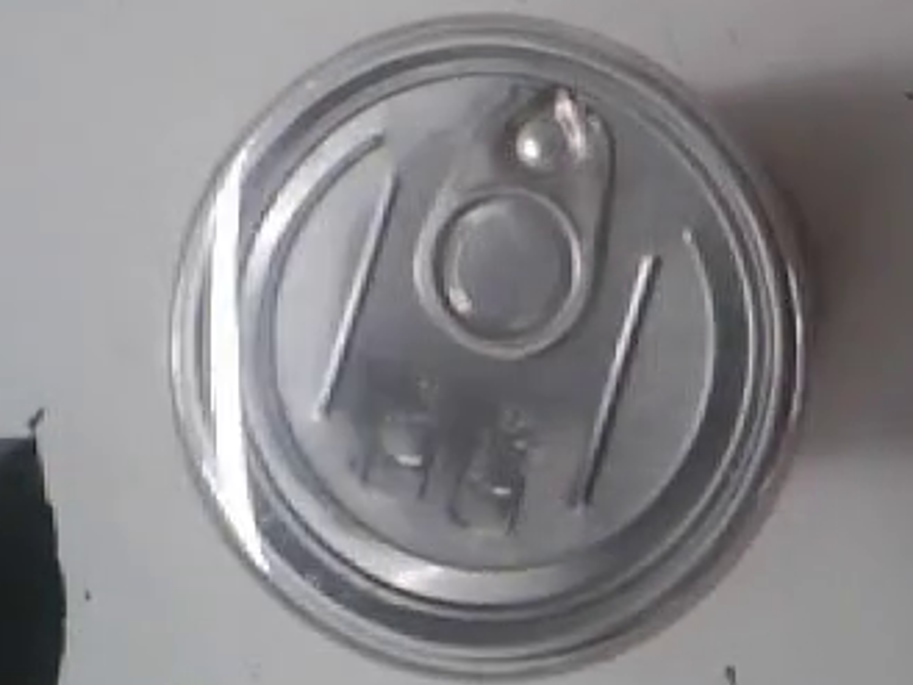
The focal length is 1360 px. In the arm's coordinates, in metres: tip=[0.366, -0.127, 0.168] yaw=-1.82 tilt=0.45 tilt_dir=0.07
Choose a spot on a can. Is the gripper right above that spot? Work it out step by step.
Can: pixel (492, 348)
Where the gripper would land: (625, 477)
Offset right in the image ≈ -0.016 m
Offset up in the image ≈ 0.014 m
Image right, in the arm's axes = (cos(yaw), sin(yaw)) = (cos(-1.82), sin(-1.82)) = (-0.247, -0.969)
Image up, in the arm's axes = (-sin(yaw), cos(yaw)) = (0.969, -0.247)
Move = offset right × image right + offset up × image up = -0.016 × (-0.247, -0.969) + 0.014 × (0.969, -0.247) = (0.018, 0.012) m
Target = tip + move = (0.366, -0.127) + (0.018, 0.012) = (0.384, -0.115) m
Length of the move = √(0.018² + 0.012²) = 0.022 m
Lined up (within 0.02 m)? 0.022 ≥ 0.02, so no
